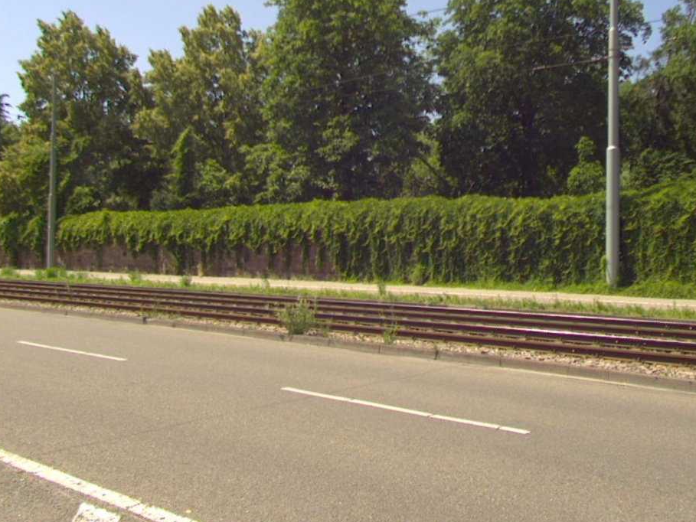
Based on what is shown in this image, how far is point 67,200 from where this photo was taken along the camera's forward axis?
1685 inches

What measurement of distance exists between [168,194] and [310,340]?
93.7 feet

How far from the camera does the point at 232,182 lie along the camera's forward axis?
4236cm

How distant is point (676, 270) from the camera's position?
20.0 metres

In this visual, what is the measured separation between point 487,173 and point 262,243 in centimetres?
1005

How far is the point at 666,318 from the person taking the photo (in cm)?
1538

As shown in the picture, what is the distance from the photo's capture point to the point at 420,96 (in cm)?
3459

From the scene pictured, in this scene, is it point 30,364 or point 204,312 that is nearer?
point 30,364

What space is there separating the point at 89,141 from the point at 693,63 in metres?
32.6

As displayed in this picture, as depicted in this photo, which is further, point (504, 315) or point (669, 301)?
point (669, 301)

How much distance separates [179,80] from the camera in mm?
44406

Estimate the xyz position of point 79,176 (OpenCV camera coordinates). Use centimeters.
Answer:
(-1535, -473, 4382)

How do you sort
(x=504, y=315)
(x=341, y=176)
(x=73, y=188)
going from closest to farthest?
(x=504, y=315)
(x=341, y=176)
(x=73, y=188)

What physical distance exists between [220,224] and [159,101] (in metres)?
14.7

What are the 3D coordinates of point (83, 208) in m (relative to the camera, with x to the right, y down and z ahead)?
(-14.57, -2.82, 42.33)

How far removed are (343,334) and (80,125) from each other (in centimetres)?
3711

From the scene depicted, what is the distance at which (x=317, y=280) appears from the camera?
95.8 feet

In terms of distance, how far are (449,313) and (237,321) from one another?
16.4 ft

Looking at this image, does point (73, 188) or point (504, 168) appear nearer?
point (504, 168)

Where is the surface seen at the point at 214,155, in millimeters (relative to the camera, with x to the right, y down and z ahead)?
(-7635, -5831, 43514)

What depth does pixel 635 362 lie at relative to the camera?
10.3 m

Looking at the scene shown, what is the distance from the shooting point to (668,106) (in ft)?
132

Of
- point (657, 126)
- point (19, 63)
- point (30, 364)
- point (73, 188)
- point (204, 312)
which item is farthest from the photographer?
point (19, 63)
